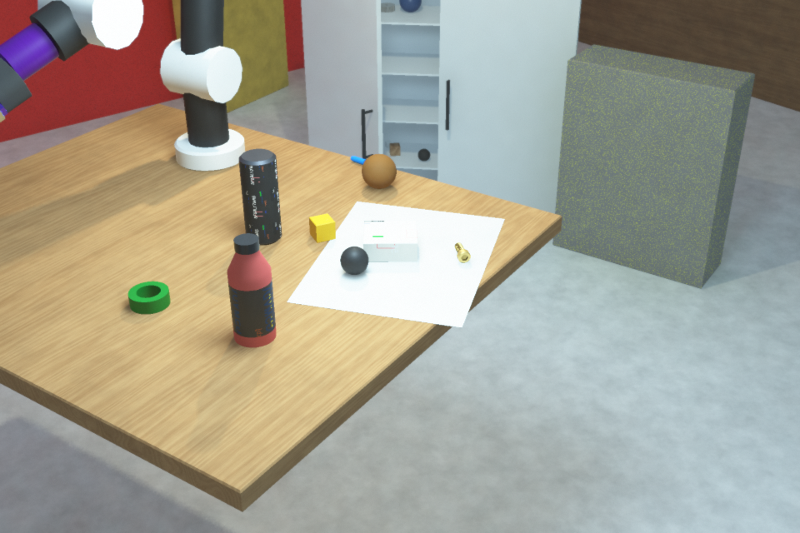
### Tell which is farther away: the can at (261, 195) or pixel (259, 457).
can at (261, 195)

### Can you tell if the bolt at (462, 253) is more than 1.1 meters away from the camera? Write 1 for yes and 0 for no.
1

### The cube at (322, 228) from the can at (261, 195), distance? Report lengths in metres. Number only.
0.10

### Please report the distance between the lens and pixel (246, 201). Report lengths in metres. Number only.
1.41

### From where this photo was taken, how far away is the box at (391, 241)? Report lengths in metres. Number only.
1.39

